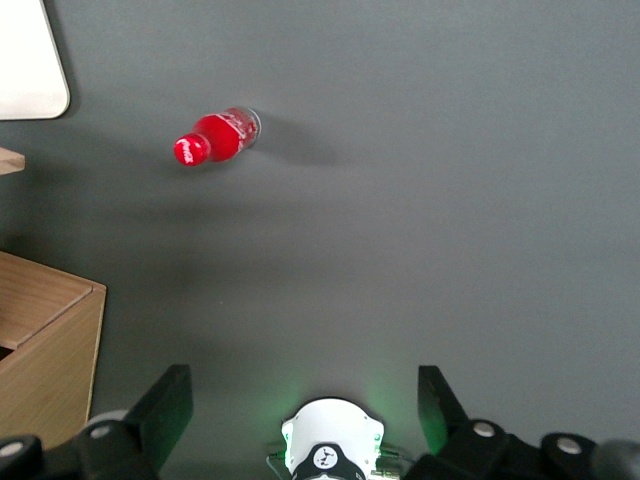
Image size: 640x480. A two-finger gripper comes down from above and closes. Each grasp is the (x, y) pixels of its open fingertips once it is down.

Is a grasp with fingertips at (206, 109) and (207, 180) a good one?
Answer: Yes

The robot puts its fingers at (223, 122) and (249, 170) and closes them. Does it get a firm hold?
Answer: No

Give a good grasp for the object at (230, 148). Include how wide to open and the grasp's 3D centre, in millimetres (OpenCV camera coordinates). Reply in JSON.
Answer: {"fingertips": [[193, 118], [219, 167]], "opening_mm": 51, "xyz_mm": [-115, -95, 377]}

